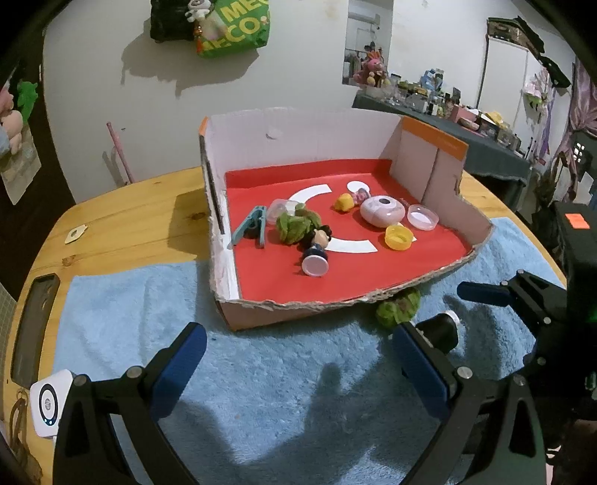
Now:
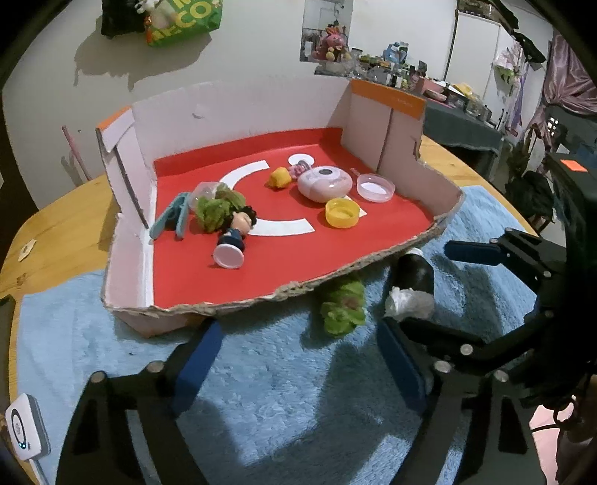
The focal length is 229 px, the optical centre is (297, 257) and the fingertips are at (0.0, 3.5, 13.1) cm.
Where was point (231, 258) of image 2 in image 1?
[318, 267]
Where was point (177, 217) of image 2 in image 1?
[258, 227]
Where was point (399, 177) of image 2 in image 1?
[441, 208]
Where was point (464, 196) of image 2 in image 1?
[494, 227]
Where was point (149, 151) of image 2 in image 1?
[221, 163]
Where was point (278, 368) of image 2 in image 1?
[350, 355]
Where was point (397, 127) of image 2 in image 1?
[441, 164]
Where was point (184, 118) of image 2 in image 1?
[258, 137]
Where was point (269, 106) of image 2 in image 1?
[333, 135]
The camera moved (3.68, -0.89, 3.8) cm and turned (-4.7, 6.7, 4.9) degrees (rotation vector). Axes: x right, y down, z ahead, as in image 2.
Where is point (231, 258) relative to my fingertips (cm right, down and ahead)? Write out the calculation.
Match in image 1: (318, 267)
Lens distortion: small
With the camera's turn undone = (318, 267) rotated by (4.7, -6.7, -4.9) degrees = (291, 248)
Parallax in x = 291 - 231 = 60 px
Pixels from centre = 291 - 297 = -6 px
Depth = (focal length * move right - pixels from centre * move ahead) / parallax = (229 * 3.68 - (-6) * 3.8) / 60 = (842.72 - (-22.8)) / 60 = 865.52 / 60 = 14.4 cm
Right of the camera = (x - centre x) * depth / focal length = (231 - 297) * 14.4 / 229 = -4.2 cm
Down from the camera = (y - centre y) * depth / focal length = (258 - 257) * 14.4 / 229 = 0.1 cm
From the fingertips = (right, down, depth) - fingertips = (-4.2, 0.1, 14.4) - (0.0, 3.5, 13.1) = (-4.2, -3.4, 1.3) cm
Would closing now pinch that exact spot? no
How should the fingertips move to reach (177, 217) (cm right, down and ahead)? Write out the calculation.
Match in image 1: (258, 227)
Lens distortion: too large to triangulate
Depth: about 18.1 cm
Right of the camera: about -10.7 cm
Down from the camera: about -3.6 cm
From the fingertips = (right, down, depth) - fingertips = (-10.7, -3.6, 18.1) - (0.0, 3.5, 13.1) = (-10.7, -7.1, 5.0) cm
Would closing now pinch that exact spot? no
